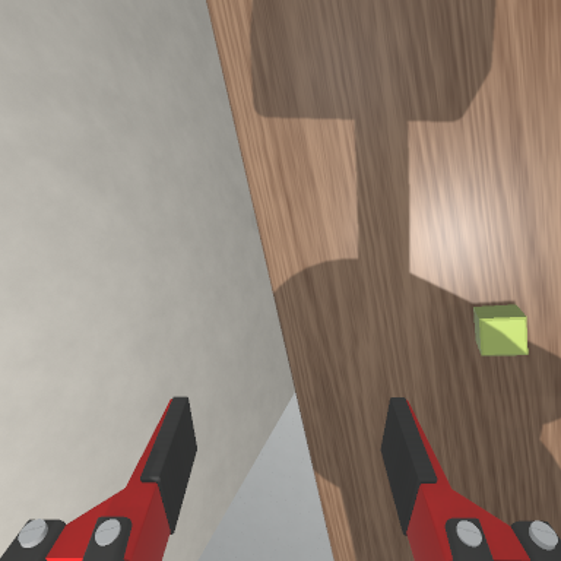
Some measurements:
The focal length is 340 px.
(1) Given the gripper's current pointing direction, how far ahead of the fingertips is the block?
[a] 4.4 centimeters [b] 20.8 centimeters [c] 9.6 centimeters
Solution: [a]
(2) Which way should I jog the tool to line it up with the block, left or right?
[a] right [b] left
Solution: [a]
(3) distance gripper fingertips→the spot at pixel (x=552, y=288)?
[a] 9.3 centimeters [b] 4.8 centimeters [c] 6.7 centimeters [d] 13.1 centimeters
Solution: [d]
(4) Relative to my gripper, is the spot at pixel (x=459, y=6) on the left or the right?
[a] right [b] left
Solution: [a]
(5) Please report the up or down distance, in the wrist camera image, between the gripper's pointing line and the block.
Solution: Up 0.5 centimeters
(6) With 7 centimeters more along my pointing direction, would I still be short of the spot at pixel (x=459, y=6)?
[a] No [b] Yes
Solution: [b]
